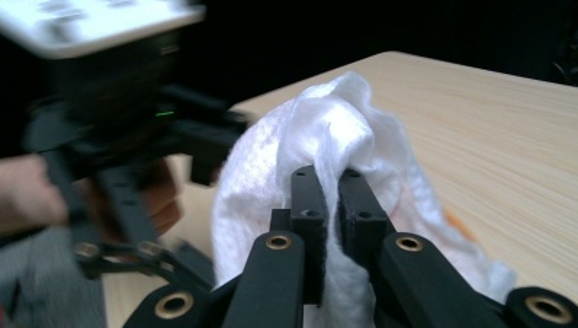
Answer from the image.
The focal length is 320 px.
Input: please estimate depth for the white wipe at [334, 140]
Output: 9.0 cm.
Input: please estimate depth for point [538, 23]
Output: 129.8 cm.
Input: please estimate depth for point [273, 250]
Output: 6.6 cm.
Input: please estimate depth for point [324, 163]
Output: 9.2 cm.
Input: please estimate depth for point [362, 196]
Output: 8.4 cm.
